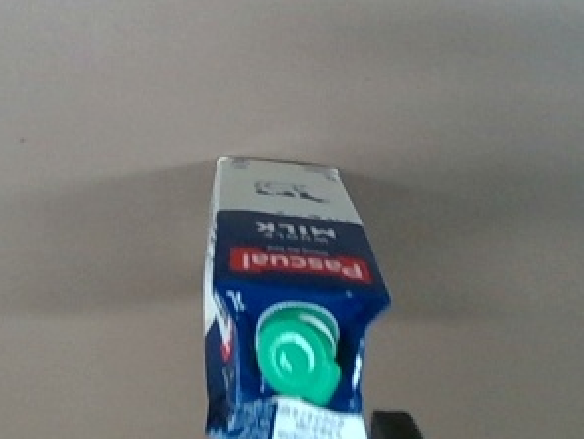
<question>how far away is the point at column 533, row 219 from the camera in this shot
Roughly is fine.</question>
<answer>approximately 0.51 m</answer>
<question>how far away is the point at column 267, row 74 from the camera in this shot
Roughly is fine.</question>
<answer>approximately 0.46 m</answer>
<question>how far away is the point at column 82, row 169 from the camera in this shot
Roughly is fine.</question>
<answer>approximately 0.47 m</answer>
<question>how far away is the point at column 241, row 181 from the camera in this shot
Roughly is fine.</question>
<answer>approximately 0.43 m</answer>
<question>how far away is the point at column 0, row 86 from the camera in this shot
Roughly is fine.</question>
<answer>approximately 0.45 m</answer>
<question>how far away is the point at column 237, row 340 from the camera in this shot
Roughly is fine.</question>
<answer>approximately 0.30 m</answer>
